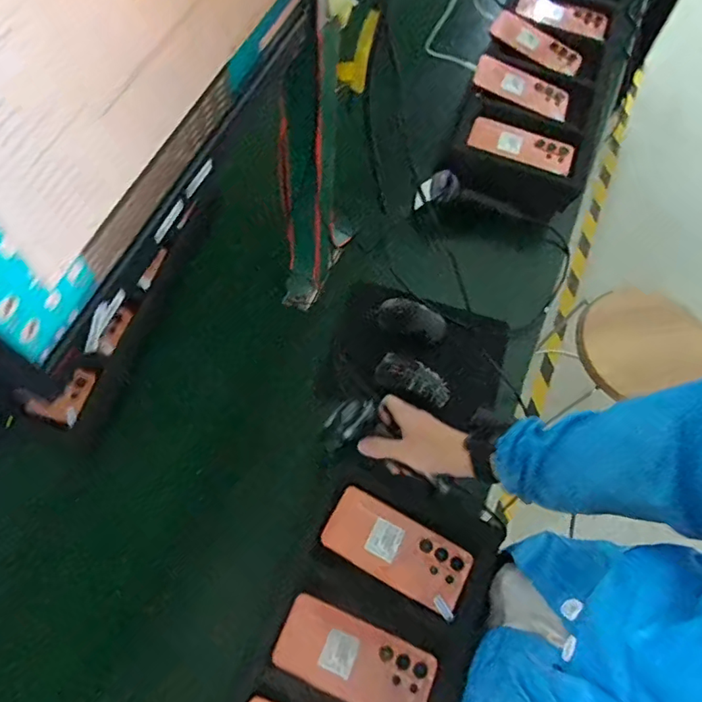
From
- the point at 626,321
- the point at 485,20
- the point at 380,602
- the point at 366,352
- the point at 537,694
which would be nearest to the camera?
the point at 537,694

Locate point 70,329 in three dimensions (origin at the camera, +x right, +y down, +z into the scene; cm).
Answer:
(-16.5, -1.3, 30.2)

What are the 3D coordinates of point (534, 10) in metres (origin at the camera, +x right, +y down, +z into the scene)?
(0.389, -0.722, 1.141)

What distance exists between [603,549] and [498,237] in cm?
55.3

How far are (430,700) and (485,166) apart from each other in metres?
0.774

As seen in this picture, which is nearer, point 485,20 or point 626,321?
point 485,20

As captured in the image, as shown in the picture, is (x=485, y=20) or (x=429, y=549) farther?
(x=485, y=20)

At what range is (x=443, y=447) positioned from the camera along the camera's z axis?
61.0 centimetres

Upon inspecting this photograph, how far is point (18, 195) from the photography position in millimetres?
219

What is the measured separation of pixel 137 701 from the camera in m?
0.533

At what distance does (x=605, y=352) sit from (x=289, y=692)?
1011 mm

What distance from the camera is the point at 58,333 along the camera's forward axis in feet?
0.971

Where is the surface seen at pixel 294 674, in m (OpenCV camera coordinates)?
(-0.063, 0.357, 0.564)

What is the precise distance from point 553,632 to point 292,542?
0.962 ft

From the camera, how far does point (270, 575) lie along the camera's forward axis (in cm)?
60.9

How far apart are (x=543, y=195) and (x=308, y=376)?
50.0 cm

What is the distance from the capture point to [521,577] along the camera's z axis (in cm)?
58.8

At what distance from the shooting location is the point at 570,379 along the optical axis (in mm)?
1636

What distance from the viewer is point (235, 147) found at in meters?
0.739

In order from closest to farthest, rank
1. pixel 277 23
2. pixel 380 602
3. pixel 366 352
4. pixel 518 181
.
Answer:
pixel 277 23 → pixel 380 602 → pixel 366 352 → pixel 518 181

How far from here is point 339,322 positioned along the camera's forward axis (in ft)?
2.693

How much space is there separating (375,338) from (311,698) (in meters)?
0.475

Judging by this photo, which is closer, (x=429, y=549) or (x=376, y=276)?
(x=429, y=549)
